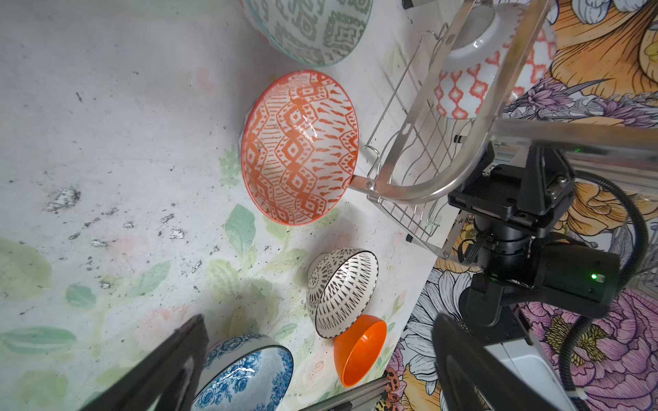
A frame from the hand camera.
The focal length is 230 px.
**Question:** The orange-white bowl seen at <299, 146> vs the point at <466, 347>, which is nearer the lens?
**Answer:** The point at <466, 347> is nearer the lens.

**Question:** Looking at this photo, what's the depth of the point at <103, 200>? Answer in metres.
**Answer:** Close to 0.16 m.

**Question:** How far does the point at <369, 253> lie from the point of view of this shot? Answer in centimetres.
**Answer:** The point at <369, 253> sits about 30 cm away.

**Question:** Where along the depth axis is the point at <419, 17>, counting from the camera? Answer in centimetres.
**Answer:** Close to 32 cm.

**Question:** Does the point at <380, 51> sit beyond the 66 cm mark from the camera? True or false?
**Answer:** false

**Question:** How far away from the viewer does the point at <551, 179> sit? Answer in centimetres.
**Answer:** It's about 23 cm away.

